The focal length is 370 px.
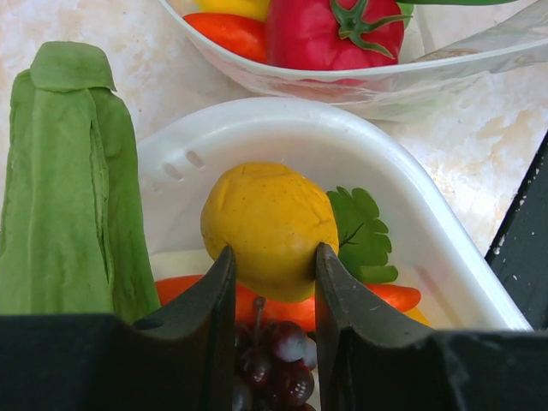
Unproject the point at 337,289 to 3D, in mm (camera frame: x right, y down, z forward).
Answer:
(17, 22, 97)

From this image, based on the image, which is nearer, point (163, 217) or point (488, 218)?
point (163, 217)

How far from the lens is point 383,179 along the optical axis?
175 mm

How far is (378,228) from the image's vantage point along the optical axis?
8.57 inches

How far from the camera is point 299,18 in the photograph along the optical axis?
0.615ft

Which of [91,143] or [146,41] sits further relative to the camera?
[146,41]

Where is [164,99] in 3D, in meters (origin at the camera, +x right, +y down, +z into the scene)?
(-0.094, -0.091, 0.318)

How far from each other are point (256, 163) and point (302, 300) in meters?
0.061

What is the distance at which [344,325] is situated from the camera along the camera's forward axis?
0.071 metres

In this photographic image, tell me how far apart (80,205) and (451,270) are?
0.159m

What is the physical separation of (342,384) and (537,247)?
30.8 cm

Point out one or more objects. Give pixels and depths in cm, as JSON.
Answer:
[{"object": "white basket", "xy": [425, 248], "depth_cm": 18.6}, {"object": "long green pod", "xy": [69, 188], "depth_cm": 11.8}, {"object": "yellow lemon", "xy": [266, 214], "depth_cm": 14.5}]

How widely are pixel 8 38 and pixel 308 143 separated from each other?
31.6 centimetres

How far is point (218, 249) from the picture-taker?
15.3 centimetres

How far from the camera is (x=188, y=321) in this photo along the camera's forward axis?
2.98 inches

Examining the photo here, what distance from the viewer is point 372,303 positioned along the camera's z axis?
88mm

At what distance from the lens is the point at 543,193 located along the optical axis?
30.3cm
